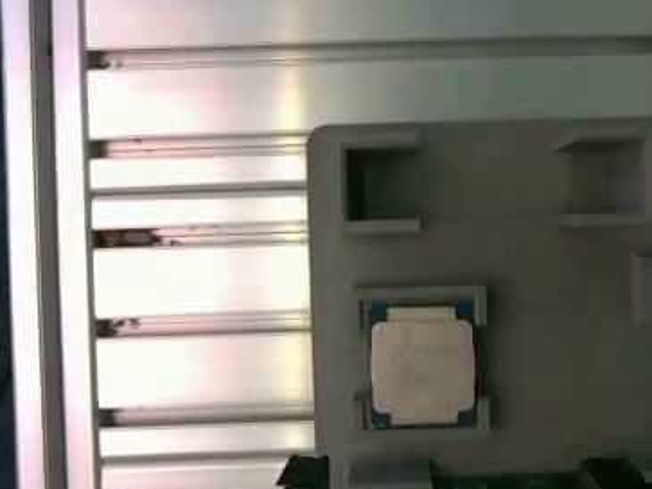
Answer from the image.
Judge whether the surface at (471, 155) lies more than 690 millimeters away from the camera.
no
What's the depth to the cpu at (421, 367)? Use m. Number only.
0.296
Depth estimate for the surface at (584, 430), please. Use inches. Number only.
12.1
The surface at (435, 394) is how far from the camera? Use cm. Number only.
29.7
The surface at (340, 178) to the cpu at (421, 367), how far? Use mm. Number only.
87
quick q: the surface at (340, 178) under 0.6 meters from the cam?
yes
